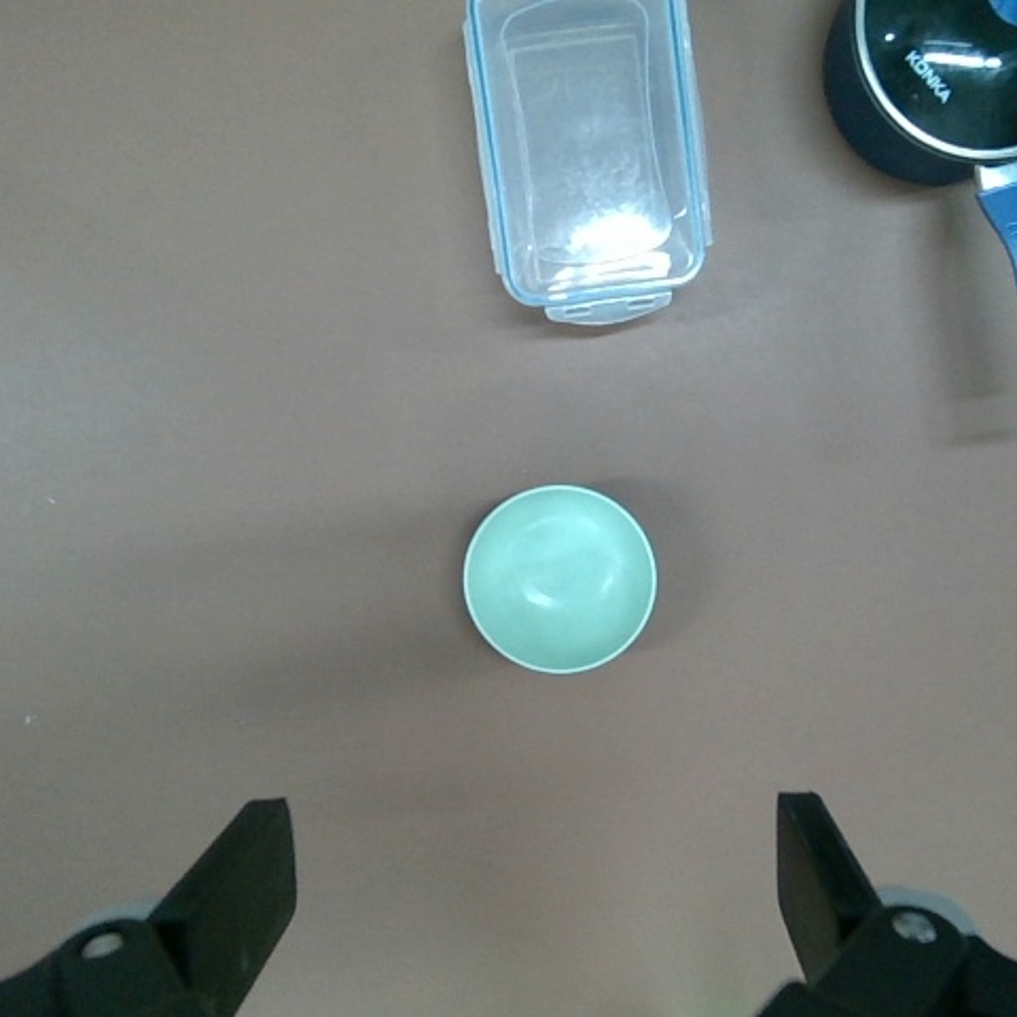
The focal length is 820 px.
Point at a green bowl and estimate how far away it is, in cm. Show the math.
Pixel: (558, 573)
Endpoints: (465, 579), (655, 579)
Apparent span = 655 - 465 = 190 px
Actual span: about 13.7 cm
Depth = focal length * actual span / apparent span = 820 * 13.7 / 190 = 59.1 cm
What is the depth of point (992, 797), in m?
0.638
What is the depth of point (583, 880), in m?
0.650
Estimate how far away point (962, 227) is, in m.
0.583
